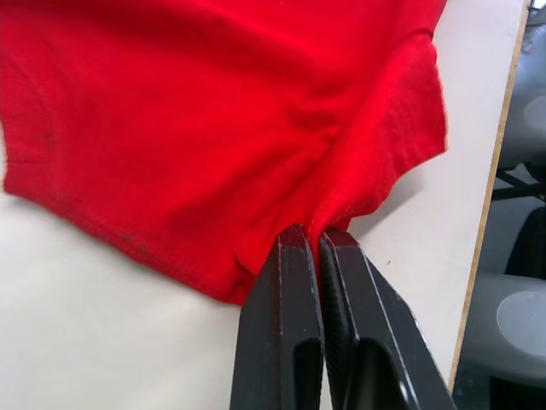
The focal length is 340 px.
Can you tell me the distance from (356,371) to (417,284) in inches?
3.98

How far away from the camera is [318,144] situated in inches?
5.77

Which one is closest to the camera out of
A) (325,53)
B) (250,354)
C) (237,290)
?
(250,354)

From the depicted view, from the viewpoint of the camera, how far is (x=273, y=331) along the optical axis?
0.06 meters

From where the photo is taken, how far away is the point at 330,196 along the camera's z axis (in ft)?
0.31

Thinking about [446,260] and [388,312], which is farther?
[446,260]

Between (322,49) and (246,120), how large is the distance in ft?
0.19

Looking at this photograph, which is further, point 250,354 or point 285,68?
point 285,68

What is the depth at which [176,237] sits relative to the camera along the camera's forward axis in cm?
12.0

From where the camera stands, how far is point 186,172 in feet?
0.43

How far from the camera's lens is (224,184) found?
0.428 feet

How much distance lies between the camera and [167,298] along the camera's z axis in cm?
12.0

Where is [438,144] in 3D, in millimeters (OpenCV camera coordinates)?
(81, -29, 165)

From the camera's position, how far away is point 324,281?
0.241ft

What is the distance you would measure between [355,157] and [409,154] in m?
0.06

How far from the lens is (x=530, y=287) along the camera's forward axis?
331 mm

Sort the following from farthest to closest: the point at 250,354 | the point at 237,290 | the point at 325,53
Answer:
the point at 325,53
the point at 237,290
the point at 250,354

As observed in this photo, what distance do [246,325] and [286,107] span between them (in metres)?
0.12

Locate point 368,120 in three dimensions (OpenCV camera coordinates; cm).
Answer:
(3.4, -3.0, 12.1)

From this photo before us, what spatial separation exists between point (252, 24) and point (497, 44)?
0.16 meters

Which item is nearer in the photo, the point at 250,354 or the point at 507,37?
the point at 250,354

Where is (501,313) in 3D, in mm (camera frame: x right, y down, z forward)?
(224, 108, 326)
